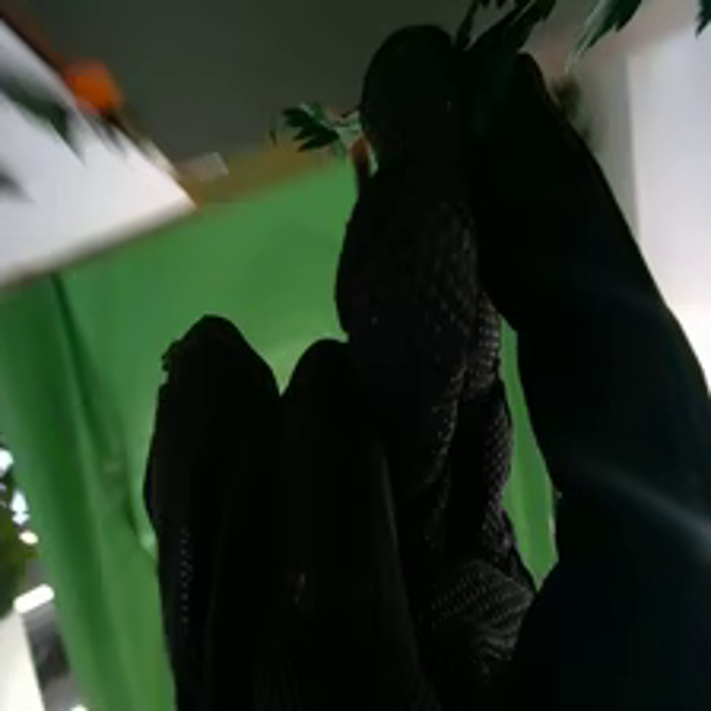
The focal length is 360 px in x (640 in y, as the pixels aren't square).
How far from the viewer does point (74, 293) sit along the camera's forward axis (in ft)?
4.086

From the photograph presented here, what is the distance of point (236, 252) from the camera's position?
3.985ft

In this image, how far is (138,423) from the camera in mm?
1281

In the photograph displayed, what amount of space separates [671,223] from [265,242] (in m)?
2.690

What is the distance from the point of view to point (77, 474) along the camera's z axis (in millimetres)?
1262

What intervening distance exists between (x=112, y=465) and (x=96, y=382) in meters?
0.176

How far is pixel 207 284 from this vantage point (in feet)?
4.018

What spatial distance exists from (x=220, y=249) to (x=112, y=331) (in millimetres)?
433

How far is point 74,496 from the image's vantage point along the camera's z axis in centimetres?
125.3

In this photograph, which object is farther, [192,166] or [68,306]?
[68,306]

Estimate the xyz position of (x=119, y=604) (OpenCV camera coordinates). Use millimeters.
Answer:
(-877, 518, 1299)

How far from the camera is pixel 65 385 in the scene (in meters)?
1.256

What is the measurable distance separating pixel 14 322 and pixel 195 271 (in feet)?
1.842

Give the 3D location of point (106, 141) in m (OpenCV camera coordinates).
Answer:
(-0.142, -0.067, 0.200)

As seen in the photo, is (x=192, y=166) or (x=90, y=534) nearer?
(x=192, y=166)

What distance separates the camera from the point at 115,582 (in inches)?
50.96

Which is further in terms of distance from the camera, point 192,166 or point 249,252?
point 249,252
